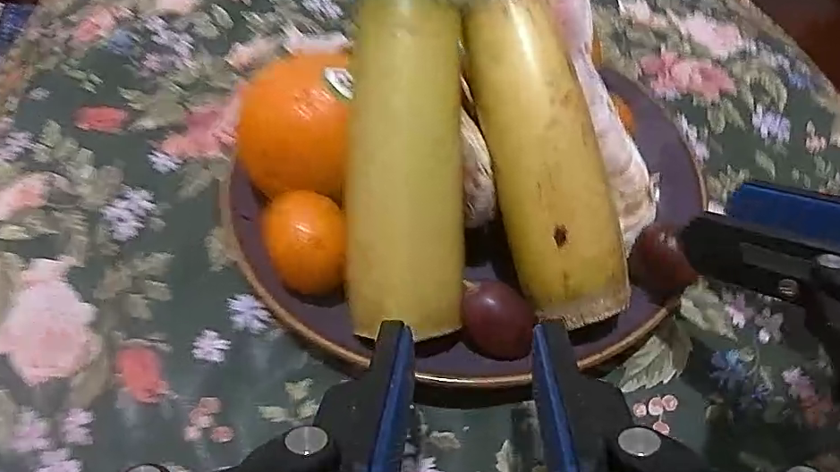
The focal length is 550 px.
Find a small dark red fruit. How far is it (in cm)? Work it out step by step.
Position in the image: (497, 317)
Edges: (498, 282), (498, 358)
Size in the image = 358 - 282 = 76 px
True size ≈ 2.4 cm
Depth = focal length × true size / size in the image = 550 × 2.4 / 76 = 17.4 cm
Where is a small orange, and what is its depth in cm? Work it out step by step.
Position in the image: (303, 229)
Edges: (303, 190), (303, 294)
Size in the image = 294 - 190 = 104 px
True size ≈ 3.3 cm
Depth = focal length × true size / size in the image = 550 × 3.3 / 104 = 17.5 cm
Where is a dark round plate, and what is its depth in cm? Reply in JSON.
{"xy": [323, 322], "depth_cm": 16.5}
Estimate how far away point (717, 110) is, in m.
0.284
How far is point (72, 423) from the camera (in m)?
0.135
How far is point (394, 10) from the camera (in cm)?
15.6
